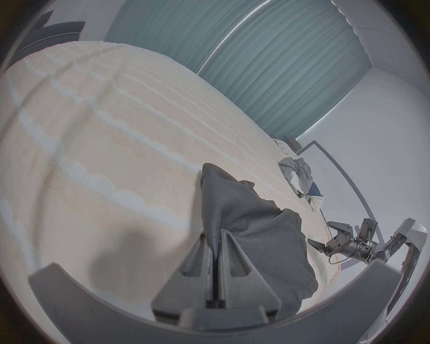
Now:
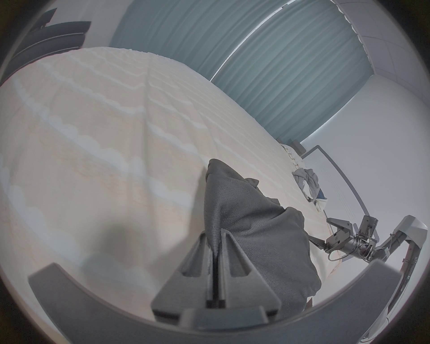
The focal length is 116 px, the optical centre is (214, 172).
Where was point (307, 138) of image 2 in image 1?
[303, 134]
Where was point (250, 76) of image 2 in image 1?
[239, 68]
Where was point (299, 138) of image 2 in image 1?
[295, 134]
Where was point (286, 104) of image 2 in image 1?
[278, 97]
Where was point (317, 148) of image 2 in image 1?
[313, 143]
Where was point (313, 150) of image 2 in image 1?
[309, 145]
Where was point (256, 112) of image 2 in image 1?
[246, 105]
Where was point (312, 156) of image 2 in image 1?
[308, 152]
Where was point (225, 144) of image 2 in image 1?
[137, 97]
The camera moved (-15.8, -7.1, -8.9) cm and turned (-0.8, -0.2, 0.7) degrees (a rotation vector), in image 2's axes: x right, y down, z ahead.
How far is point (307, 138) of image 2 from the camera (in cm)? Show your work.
Match in image 1: (303, 134)
Lens distortion: too large to triangulate
Depth: about 157.9 cm
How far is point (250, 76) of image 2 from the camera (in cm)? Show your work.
Match in image 1: (239, 68)
Lens distortion: too large to triangulate
Depth: about 113.0 cm
